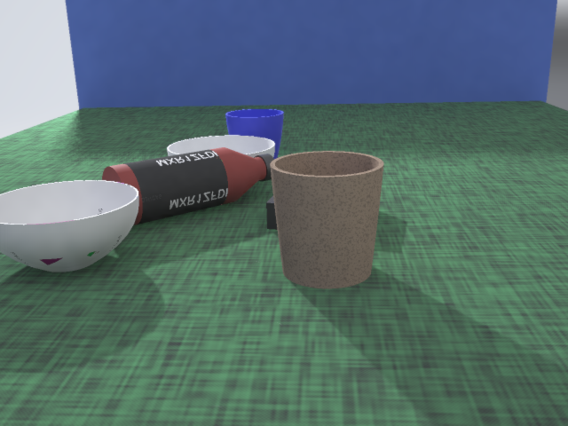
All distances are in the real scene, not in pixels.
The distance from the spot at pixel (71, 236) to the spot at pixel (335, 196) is 19.4 cm.
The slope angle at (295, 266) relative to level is 84 degrees.
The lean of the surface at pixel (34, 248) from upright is 23 degrees.
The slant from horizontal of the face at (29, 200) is 78 degrees.
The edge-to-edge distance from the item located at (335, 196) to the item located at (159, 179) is 11.2 cm.
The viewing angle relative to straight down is 72 degrees.
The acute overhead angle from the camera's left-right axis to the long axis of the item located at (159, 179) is 38 degrees.
